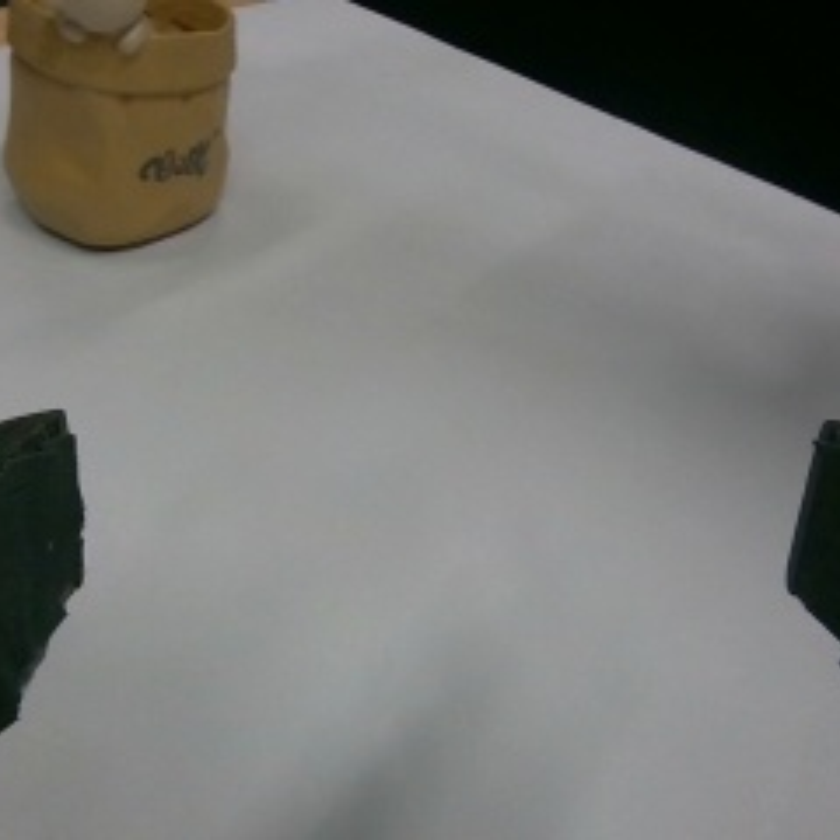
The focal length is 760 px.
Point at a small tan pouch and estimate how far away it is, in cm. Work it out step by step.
Pixel: (113, 145)
Endpoints: (8, 124), (222, 124)
Size in the image = 222 - 8 = 214 px
Physical size ≈ 7.5 cm
Distance = focal length × physical size / size in the image = 760 × 7.5 / 214 = 26.6 cm
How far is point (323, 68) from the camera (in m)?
0.471
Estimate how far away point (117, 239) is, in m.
0.283
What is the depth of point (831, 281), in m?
0.401
